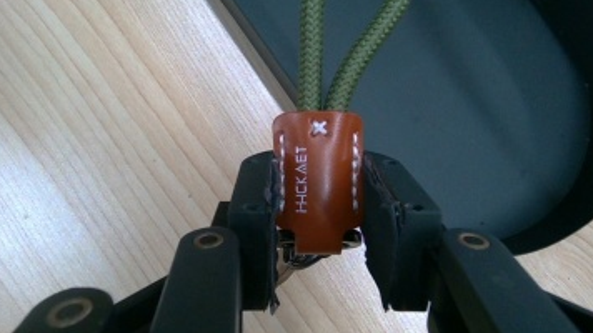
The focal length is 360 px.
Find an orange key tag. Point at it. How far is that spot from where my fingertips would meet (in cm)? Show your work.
Where the fingertips would meet: at (316, 182), depth ≈ 11.2 cm
Orange key tag: at (318, 149), depth ≈ 9.2 cm
Ahead = object depth - fingertip depth = 9.2 - 11.2 = -2.0 cm
Right of the fingertips ≈ -0.1 cm
Down from the fingertips ≈ -1.0 cm
Straight-line distance = √(ahead² + right² + down²) = √((-2.0)² + (-0.1)² + (-1.0)²) = 2.2 cm
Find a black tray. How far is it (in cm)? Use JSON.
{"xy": [497, 100], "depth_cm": 20.2}
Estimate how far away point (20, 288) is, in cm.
18.4
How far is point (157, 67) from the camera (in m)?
0.20
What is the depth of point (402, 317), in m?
0.19
